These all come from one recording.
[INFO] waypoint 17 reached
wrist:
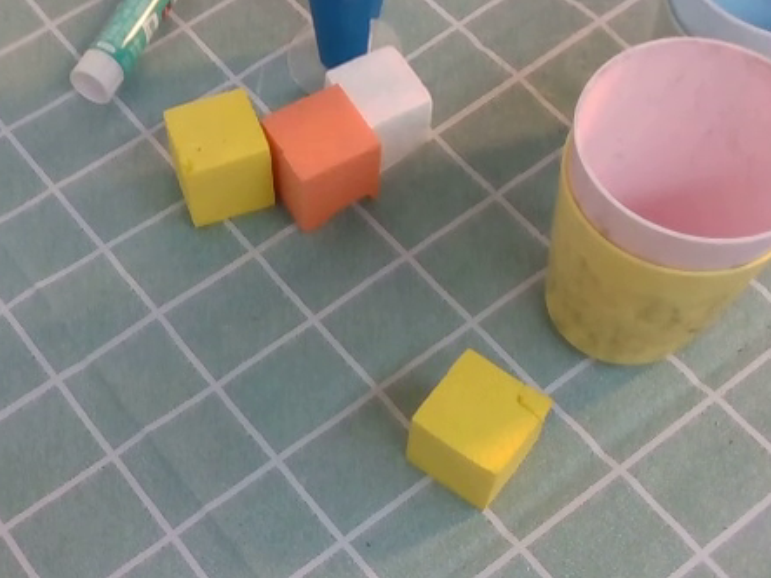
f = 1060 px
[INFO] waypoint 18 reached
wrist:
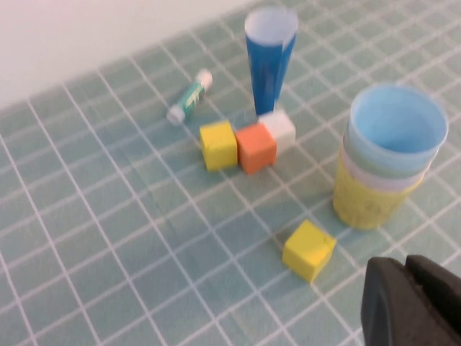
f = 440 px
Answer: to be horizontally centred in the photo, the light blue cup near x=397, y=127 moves left.
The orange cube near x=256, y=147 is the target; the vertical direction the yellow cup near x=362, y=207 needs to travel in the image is up.
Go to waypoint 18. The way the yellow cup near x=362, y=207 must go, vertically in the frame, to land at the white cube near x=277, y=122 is up.
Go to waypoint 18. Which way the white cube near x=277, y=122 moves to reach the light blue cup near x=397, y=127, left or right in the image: right.
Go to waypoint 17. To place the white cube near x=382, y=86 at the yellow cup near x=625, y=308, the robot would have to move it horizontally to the right in the image.
